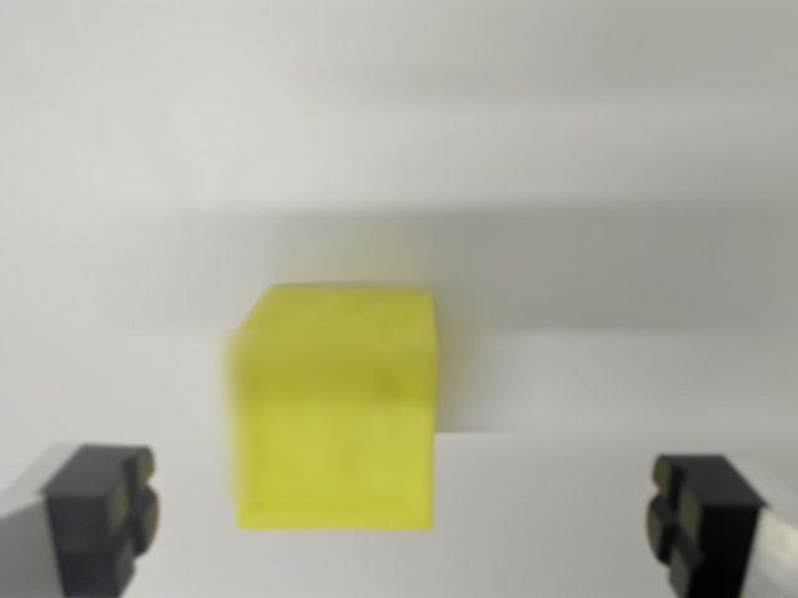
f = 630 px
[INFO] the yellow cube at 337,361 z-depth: 17 centimetres.
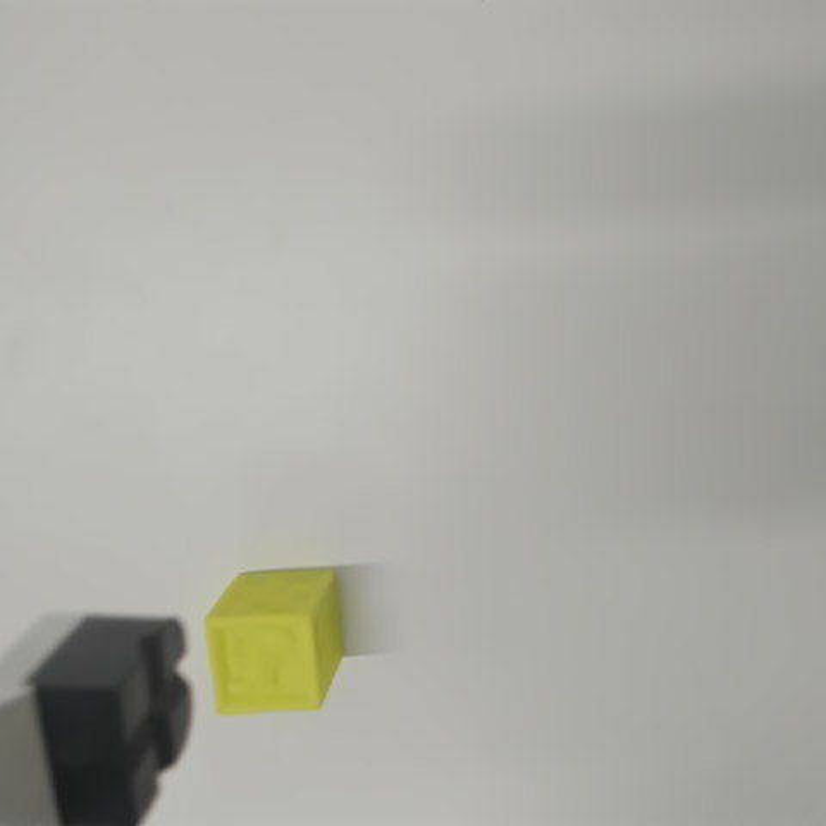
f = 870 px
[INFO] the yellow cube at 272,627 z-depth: 44 centimetres.
